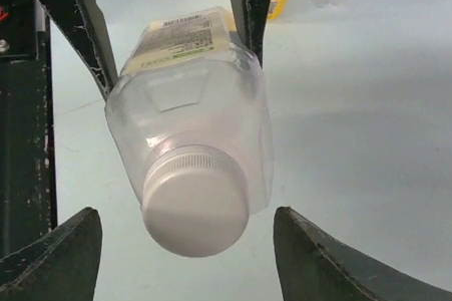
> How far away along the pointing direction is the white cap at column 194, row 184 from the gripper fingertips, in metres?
0.009 metres
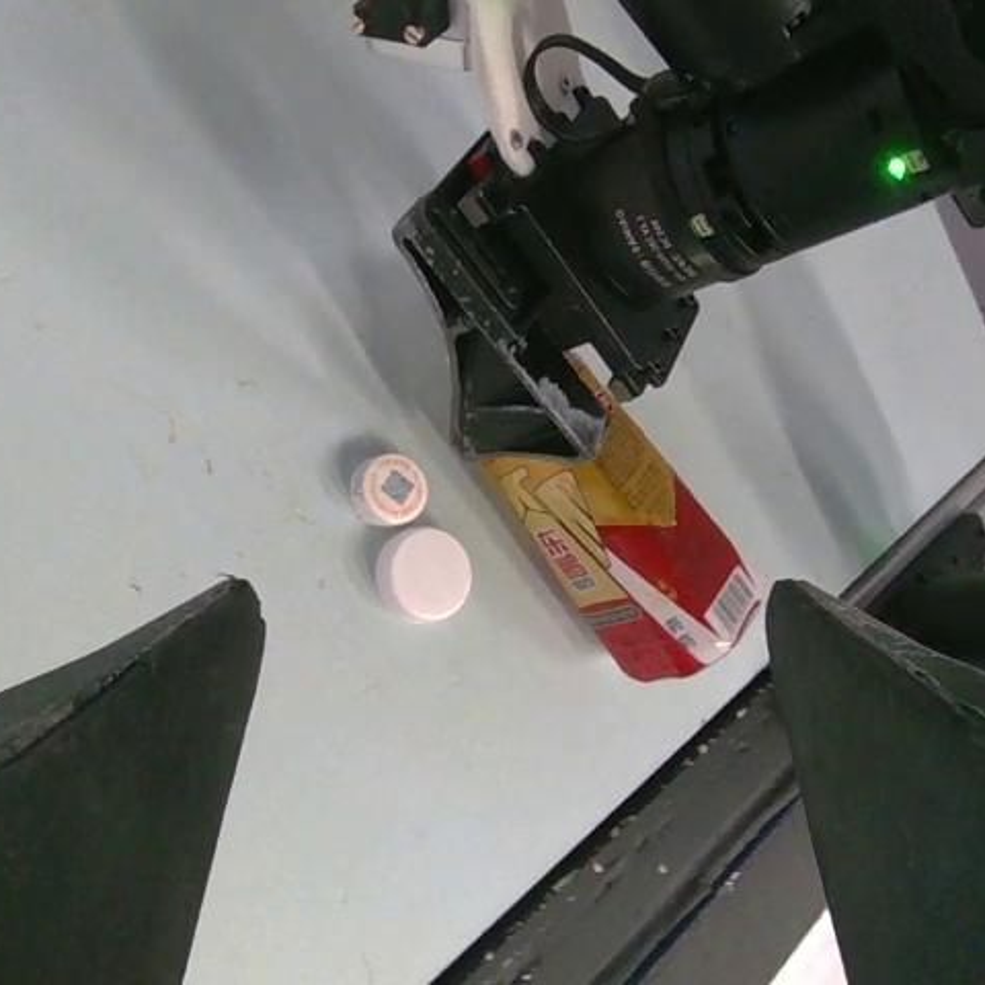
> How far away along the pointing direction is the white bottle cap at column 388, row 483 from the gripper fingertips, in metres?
0.151 metres
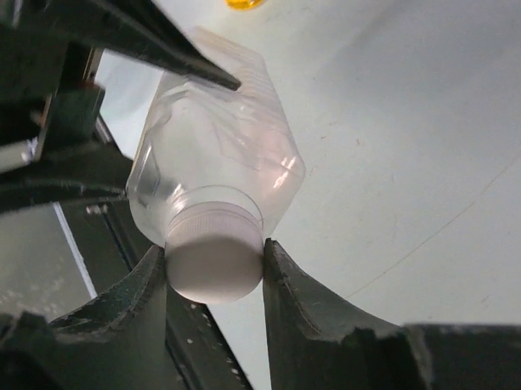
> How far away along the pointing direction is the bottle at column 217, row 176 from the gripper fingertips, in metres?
0.029 metres
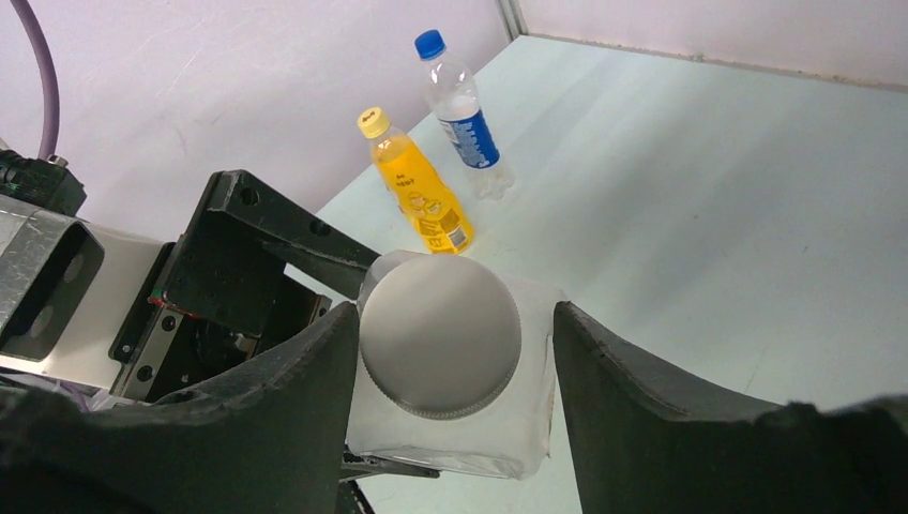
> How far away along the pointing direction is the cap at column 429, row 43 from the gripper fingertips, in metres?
0.409 metres
